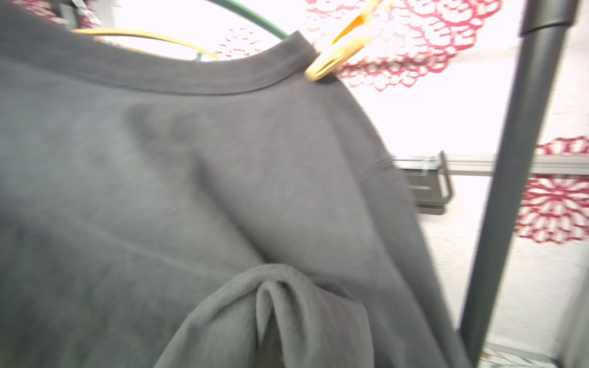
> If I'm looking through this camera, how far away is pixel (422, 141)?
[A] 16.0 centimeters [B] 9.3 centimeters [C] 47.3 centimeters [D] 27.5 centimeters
[C] 47.3 centimeters
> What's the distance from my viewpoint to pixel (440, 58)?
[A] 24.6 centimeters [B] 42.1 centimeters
[B] 42.1 centimeters
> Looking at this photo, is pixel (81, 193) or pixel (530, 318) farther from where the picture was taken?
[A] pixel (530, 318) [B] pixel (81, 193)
[A] pixel (530, 318)
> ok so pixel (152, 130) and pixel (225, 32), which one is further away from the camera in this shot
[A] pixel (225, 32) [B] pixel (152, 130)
[A] pixel (225, 32)
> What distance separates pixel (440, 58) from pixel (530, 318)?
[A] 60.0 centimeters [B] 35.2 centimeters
[A] 60.0 centimeters
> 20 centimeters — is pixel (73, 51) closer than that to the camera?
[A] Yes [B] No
[A] Yes
